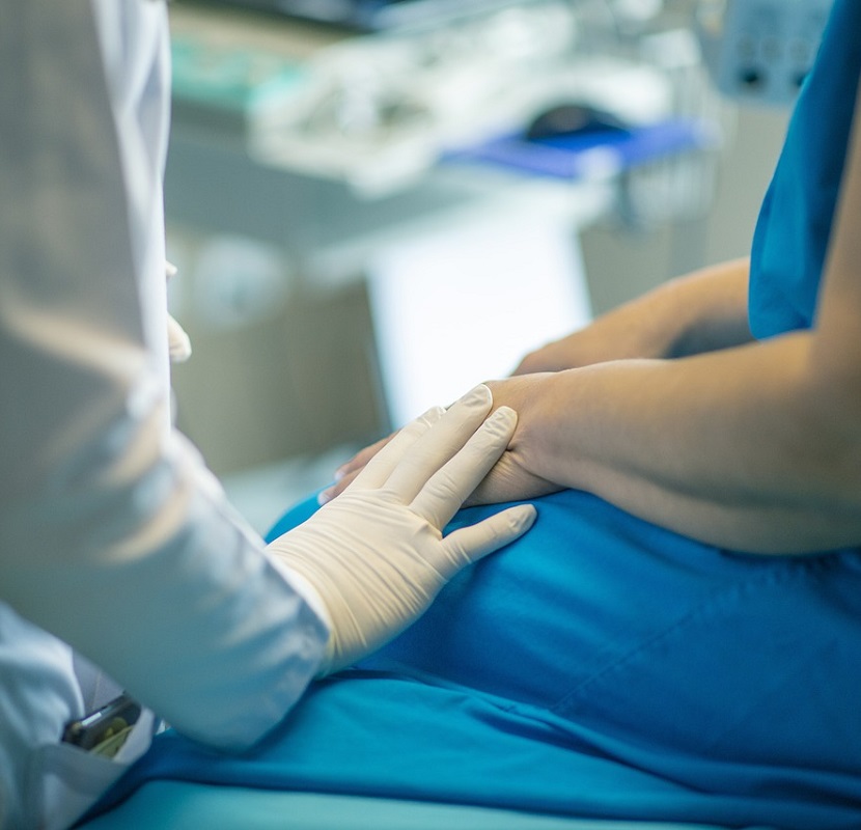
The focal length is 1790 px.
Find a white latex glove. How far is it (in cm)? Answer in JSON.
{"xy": [403, 528], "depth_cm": 96.3}
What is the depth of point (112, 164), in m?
0.804
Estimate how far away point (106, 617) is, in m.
0.847
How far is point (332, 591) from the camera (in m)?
0.940
